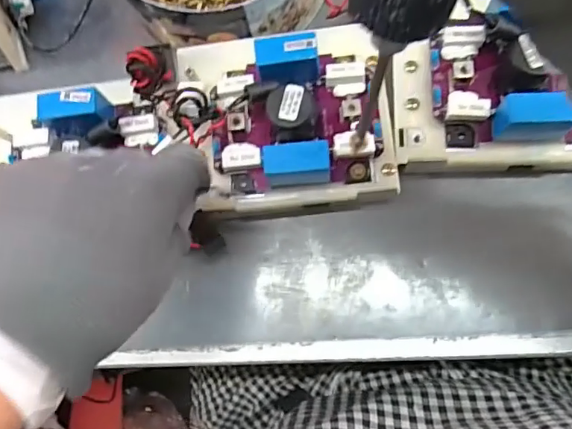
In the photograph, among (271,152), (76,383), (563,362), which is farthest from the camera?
(563,362)

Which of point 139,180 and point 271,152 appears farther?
point 271,152

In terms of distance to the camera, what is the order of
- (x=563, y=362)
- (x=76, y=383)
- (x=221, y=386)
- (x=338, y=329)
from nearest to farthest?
(x=76, y=383) → (x=338, y=329) → (x=563, y=362) → (x=221, y=386)

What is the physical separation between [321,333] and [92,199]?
0.174 metres

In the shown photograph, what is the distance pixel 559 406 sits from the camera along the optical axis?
0.295m

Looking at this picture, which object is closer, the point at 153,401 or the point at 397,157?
the point at 397,157

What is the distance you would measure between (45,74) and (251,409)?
0.340 m

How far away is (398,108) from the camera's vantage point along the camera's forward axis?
31.1 cm

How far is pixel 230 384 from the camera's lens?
0.498m

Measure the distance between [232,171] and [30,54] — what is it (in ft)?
0.638

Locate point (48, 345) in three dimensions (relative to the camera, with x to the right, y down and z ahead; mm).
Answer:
(-87, 48, 186)

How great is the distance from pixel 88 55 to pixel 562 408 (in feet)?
1.293

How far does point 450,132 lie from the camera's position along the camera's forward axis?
0.990ft

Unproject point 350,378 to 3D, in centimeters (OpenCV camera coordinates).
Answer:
(5.3, 13.3, 41.5)

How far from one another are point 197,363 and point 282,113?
16.4cm

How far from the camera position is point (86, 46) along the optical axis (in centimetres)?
38.4

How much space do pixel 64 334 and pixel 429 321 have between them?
0.210m

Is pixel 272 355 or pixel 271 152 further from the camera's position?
pixel 272 355

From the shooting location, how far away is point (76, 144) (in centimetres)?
29.1

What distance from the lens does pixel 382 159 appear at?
0.305m

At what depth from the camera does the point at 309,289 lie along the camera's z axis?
0.322m

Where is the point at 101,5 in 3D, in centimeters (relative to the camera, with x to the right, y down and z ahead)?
(-14.0, -15.8, 38.8)

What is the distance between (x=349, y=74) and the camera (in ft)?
0.990
